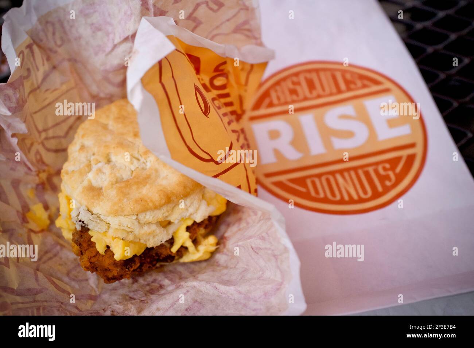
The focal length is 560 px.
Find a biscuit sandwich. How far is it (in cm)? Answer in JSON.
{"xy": [129, 201], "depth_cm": 30.7}
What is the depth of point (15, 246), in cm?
31.8
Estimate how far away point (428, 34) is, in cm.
42.7
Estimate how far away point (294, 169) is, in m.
0.378
